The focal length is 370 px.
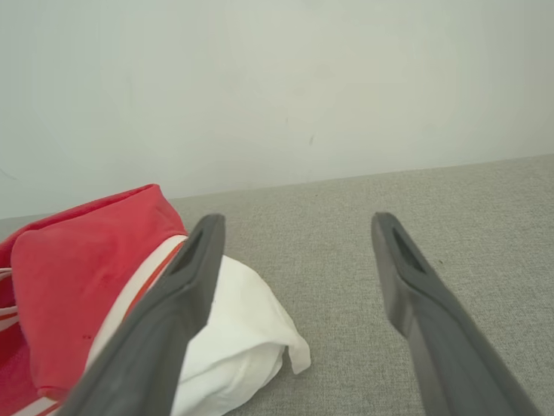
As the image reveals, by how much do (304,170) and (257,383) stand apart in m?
0.43

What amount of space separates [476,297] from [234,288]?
0.15 meters

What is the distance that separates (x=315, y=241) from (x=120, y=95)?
0.43 m

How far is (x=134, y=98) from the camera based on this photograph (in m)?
0.58

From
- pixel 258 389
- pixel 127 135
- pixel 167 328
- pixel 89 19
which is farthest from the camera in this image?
pixel 127 135

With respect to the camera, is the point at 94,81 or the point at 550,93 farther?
the point at 94,81

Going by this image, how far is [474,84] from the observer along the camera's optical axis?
0.48 meters

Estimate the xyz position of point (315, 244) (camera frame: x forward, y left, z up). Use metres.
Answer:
(0.306, -0.032, -0.030)

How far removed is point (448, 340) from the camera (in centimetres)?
6.8

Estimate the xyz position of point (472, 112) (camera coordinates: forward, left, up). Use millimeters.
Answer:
(504, -282, 137)

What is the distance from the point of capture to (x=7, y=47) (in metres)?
0.57

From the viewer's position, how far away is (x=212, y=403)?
195mm

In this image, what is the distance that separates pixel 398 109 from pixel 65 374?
0.49m

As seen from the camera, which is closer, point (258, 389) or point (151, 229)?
point (258, 389)

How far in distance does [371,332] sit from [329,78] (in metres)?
0.39

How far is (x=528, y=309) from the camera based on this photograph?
0.682 feet

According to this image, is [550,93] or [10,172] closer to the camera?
[550,93]

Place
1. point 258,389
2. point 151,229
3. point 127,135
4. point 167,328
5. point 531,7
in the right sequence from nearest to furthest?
point 167,328
point 258,389
point 151,229
point 531,7
point 127,135

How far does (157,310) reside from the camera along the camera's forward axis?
0.257ft

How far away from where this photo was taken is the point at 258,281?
0.771 feet

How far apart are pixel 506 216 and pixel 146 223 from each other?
28.5cm

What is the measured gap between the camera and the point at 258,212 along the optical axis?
381mm

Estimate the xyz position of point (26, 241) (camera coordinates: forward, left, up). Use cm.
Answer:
(22.0, 14.1, -1.9)
